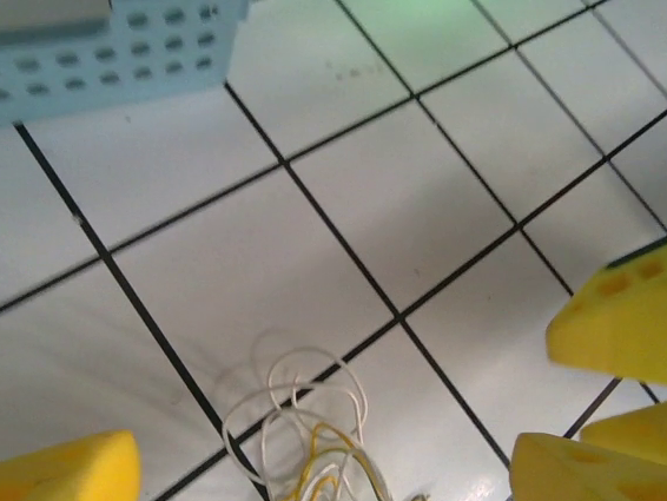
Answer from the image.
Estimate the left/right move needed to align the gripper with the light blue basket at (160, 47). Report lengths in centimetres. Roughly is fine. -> Left: 7 cm
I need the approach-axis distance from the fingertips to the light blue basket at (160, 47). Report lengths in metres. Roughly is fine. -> 0.16 m
